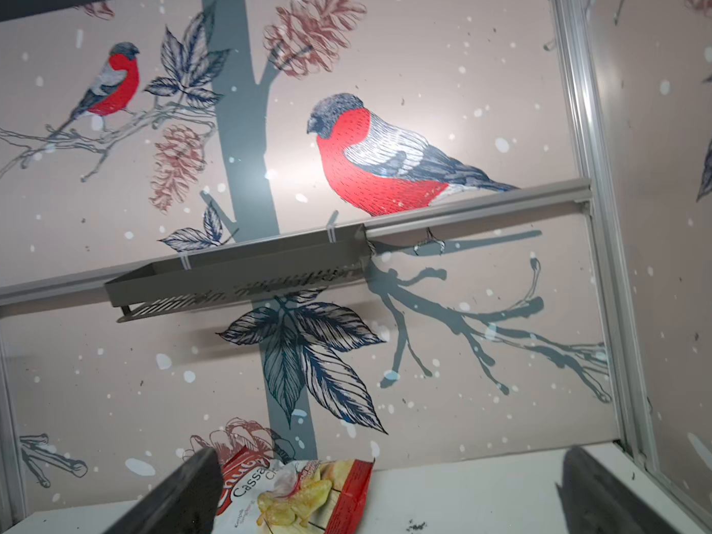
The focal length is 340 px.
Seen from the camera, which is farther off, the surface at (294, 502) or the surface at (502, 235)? surface at (502, 235)
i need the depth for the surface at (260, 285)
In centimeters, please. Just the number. 54.0
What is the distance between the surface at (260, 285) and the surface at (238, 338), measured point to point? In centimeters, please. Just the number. 22.2
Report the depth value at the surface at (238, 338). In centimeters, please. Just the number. 71.4
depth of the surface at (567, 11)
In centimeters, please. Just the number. 55.8
